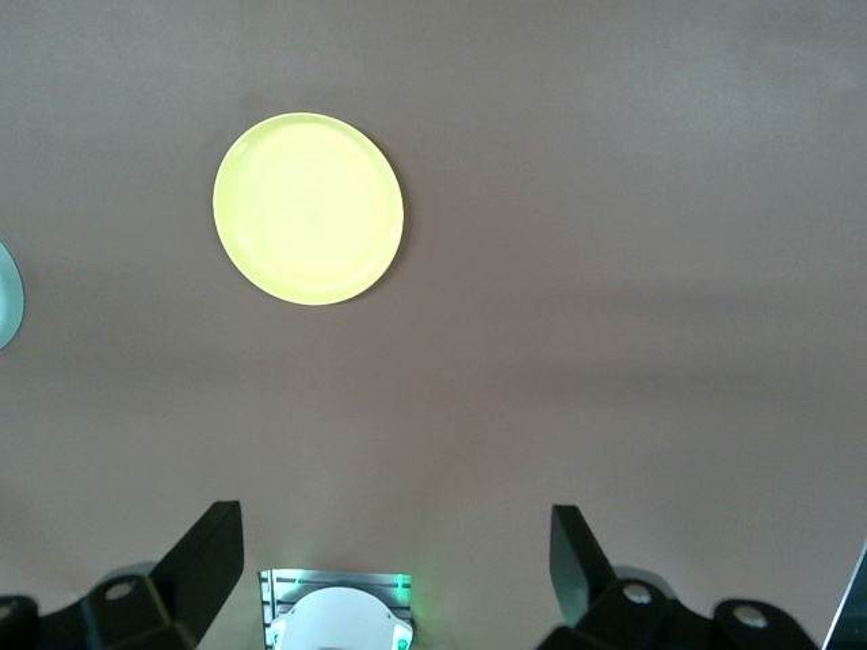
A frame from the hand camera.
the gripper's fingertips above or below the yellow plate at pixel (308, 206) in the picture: below
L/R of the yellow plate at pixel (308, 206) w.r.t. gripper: left
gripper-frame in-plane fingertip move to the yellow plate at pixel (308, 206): left by 11.5 cm, then up by 13.8 cm
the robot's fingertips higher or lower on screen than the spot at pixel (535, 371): lower
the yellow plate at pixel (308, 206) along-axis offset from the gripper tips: 38.0 cm
